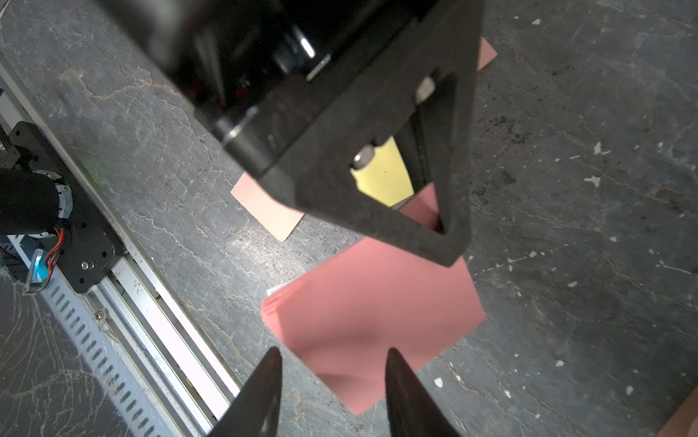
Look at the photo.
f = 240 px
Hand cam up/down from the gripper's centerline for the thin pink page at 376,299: up
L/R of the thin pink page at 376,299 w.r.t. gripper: right
